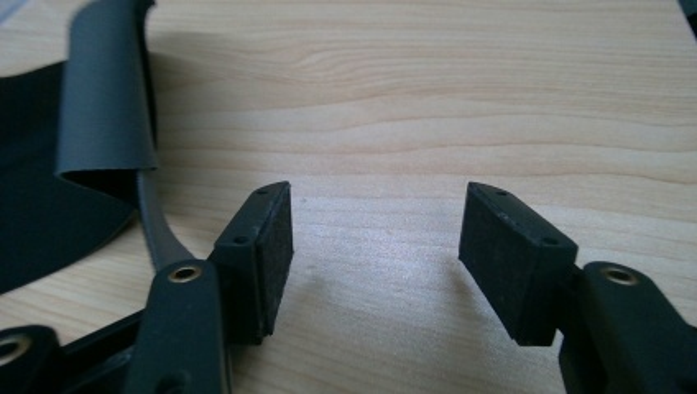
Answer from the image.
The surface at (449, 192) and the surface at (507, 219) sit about 60 mm from each other.
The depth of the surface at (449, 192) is 138 mm.
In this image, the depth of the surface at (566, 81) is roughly 164 mm.
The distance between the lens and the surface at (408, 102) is 162 mm.
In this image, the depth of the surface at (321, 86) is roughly 170 mm.
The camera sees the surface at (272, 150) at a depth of 153 mm.
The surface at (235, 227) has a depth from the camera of 76 mm.
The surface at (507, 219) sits 78 mm from the camera.
